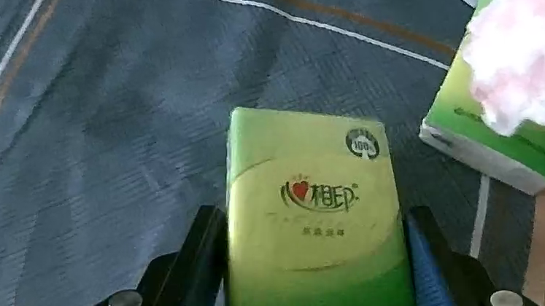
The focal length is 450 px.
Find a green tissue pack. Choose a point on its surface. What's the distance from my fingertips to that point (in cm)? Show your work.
Where the fingertips would meet: at (309, 220), depth: about 13.1 cm
Green tissue pack: at (318, 261), depth: about 10.1 cm
Ahead = object depth - fingertip depth = 10.1 - 13.1 = -3.0 cm
Right of the fingertips: about 0.2 cm
Down from the fingertips: about 0.2 cm
Total distance = sqrt(ahead^2 + right^2 + down^2) = sqrt((-3.0)^2 + 0.2^2 + 0.2^2) = 3.0 cm
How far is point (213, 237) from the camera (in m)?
0.102
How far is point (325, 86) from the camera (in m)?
0.160
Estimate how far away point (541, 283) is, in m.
0.128
